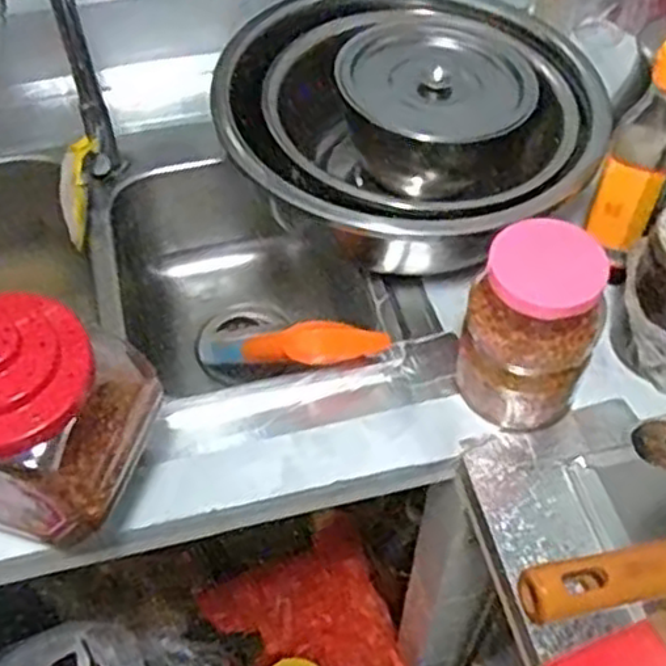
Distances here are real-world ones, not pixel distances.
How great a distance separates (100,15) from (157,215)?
0.236 meters

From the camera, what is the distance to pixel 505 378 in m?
0.706

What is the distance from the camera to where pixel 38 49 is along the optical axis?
0.974 metres

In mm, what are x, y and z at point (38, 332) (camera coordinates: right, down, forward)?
(-201, -1, 584)

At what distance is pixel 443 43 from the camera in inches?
35.27

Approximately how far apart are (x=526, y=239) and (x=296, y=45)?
390 millimetres

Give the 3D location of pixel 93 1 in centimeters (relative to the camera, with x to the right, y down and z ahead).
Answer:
(-26.8, -37.1, 95.3)

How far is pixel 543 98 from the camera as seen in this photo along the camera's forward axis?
0.829 meters

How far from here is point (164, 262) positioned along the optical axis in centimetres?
101.5

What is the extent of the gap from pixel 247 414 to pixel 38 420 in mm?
238

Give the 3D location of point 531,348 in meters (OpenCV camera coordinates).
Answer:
(0.161, 0.012, 0.701)

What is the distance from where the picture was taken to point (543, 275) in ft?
2.188

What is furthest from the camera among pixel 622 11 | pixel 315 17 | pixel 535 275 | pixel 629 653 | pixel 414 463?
pixel 622 11

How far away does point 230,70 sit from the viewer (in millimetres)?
861

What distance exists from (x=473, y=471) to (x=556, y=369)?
4.59 inches

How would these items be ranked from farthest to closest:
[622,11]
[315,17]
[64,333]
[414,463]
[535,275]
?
[622,11], [315,17], [414,463], [535,275], [64,333]

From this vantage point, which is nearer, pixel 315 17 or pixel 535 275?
pixel 535 275

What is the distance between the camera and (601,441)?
758 millimetres

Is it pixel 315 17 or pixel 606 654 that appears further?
pixel 315 17

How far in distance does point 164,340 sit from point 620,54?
2.213 ft

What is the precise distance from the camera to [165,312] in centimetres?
103.0

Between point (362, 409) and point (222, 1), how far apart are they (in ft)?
1.708

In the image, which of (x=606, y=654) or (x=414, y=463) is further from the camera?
(x=414, y=463)
